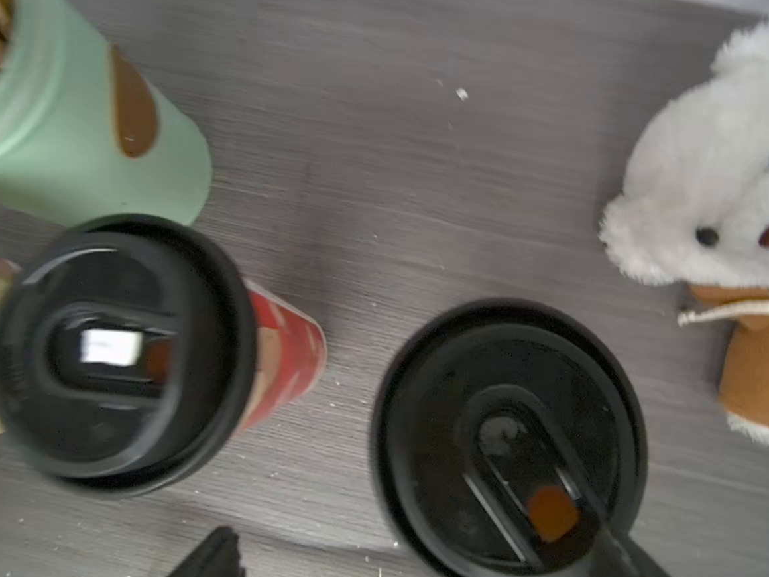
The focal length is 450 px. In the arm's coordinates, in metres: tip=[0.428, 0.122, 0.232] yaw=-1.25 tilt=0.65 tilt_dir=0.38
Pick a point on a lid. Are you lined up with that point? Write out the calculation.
Lid: pixel (508, 418)
Going straight down, the gripper lands at: (432, 504)
Error right in the image ≈ 0.022 m
Error up in the image ≈ 0.022 m
Image right, in the arm's axes = (cos(yaw), sin(yaw)) = (cos(-1.25), sin(-1.25)) = (0.315, -0.949)
Image up, in the arm's axes = (-sin(yaw), cos(yaw)) = (0.949, 0.315)
Move = error right × image right + error up × image up = 0.022 × (0.315, -0.949) + 0.022 × (0.949, 0.315) = (0.028, -0.014) m
Goal = tip + move = (0.428, 0.122) + (0.028, -0.014) = (0.456, 0.108) m
Distance to move = √(0.028² + (-0.014)²) = 0.031 m
Lined up (within 0.02 m)? 0.031 ≥ 0.02, so no
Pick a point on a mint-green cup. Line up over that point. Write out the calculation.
Mint-green cup: pixel (57, 147)
Going straight down, the gripper lands at: (432, 504)
Error right in the image ≈ -0.182 m
Error up in the image ≈ 0.134 m
Image right, in the arm's axes = (cos(yaw), sin(yaw)) = (cos(-1.25), sin(-1.25)) = (0.315, -0.949)
Image up, in the arm's axes = (-sin(yaw), cos(yaw)) = (0.949, 0.315)
Move = error right × image right + error up × image up = -0.182 × (0.315, -0.949) + 0.134 × (0.949, 0.315) = (0.070, 0.215) m
Goal = tip + move = (0.428, 0.122) + (0.070, 0.215) = (0.498, 0.337) m
Distance to move = √(0.070² + 0.215²) = 0.226 m
Lined up before the move (within 0.02 m)? 0.226 ≥ 0.02, so no
